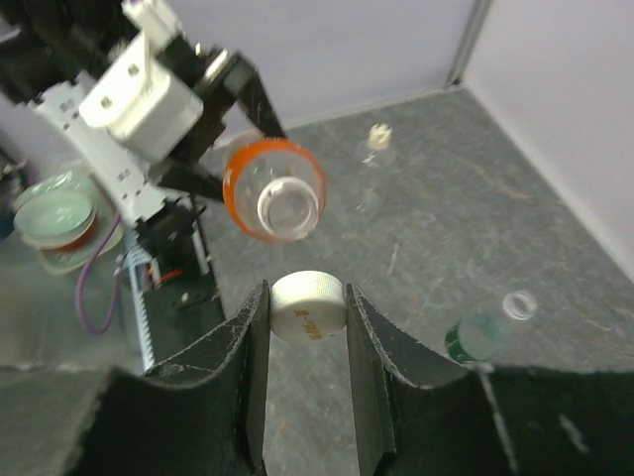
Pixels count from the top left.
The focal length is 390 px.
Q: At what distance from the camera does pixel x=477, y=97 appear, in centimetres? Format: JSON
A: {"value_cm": 94.3}
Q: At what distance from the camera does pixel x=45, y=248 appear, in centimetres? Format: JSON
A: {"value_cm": 61.8}
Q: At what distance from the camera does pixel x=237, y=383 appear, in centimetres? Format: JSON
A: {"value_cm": 6.5}
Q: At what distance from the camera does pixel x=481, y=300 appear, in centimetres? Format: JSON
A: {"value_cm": 66.6}
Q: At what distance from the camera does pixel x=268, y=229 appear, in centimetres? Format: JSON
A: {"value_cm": 19.6}
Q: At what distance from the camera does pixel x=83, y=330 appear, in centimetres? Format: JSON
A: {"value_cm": 61.7}
